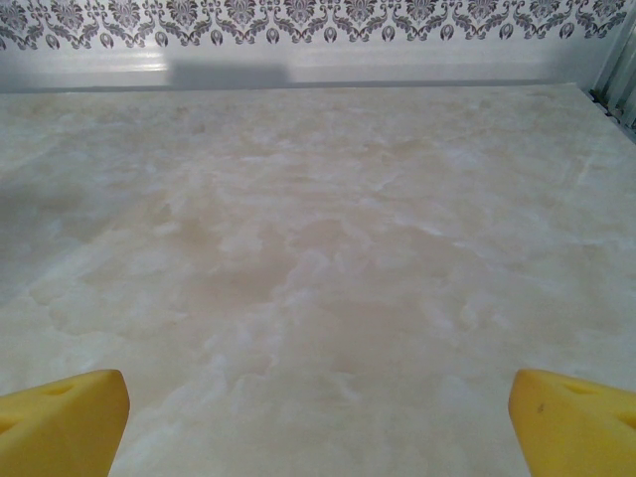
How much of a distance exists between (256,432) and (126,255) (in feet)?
0.470

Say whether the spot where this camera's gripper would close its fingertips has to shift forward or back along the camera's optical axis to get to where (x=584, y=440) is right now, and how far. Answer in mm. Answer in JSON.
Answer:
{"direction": "back", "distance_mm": 23}

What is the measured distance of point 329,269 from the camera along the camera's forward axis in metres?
0.233

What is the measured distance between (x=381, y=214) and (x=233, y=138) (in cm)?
15.7

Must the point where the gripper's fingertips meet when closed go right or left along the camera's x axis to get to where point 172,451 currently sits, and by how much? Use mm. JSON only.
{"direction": "left", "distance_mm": 63}

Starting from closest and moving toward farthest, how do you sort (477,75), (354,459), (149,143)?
(354,459) → (149,143) → (477,75)

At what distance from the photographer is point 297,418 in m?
0.173

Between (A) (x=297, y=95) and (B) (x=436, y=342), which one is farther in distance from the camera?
(A) (x=297, y=95)

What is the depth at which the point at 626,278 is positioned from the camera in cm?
22.2

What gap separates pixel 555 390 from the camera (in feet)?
0.258

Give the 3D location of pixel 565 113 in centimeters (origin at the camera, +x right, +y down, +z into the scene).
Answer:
(22.9, -11.9, 35.7)

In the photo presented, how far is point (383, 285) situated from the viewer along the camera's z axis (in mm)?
224

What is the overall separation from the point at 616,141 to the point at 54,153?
1.571 ft

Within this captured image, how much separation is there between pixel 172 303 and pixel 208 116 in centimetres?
21.9

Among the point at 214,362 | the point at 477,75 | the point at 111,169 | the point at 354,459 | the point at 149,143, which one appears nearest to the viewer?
the point at 354,459

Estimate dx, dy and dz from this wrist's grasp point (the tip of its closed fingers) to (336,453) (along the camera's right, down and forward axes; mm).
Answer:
(7, 53, 69)

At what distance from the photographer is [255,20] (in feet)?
1.289

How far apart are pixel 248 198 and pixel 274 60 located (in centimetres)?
21.3

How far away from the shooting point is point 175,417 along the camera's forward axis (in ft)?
0.574

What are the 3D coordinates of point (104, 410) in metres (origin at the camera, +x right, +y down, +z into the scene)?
(-0.047, 0.037, 0.085)

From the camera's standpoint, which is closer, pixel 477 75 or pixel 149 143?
pixel 149 143

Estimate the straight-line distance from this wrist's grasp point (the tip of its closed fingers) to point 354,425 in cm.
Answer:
9.0

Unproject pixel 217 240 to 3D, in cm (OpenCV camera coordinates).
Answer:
(-6.5, -0.1, 25.4)

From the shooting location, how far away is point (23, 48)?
0.418m

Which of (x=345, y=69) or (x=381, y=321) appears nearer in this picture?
(x=381, y=321)

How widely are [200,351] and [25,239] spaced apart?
0.161m

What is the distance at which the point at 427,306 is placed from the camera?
213 mm
